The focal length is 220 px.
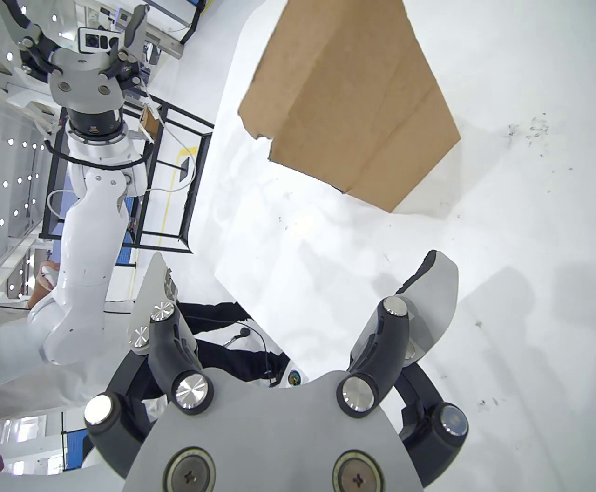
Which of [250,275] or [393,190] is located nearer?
[393,190]

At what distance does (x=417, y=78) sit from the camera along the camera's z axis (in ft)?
0.383

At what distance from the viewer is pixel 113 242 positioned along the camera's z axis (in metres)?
0.365

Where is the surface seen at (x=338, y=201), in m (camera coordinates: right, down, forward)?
(0.062, -0.044, 0.254)

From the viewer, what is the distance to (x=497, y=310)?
13.9 centimetres

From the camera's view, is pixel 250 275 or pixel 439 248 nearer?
pixel 439 248

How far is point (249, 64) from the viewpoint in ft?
1.517

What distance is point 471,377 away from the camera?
14.5 cm

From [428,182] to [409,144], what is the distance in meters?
0.053

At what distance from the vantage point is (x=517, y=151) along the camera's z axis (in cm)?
13.9

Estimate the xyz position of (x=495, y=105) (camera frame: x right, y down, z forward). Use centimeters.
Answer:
(16.3, -10.2, 15.1)

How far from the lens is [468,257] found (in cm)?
15.6

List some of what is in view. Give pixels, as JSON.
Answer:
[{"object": "carton", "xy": [353, 106]}]

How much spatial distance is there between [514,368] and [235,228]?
0.397 metres

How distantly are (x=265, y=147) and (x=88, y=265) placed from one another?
1.140 feet

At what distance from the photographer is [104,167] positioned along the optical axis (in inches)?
11.50

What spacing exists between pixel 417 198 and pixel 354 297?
0.366 feet

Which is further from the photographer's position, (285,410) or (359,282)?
(359,282)
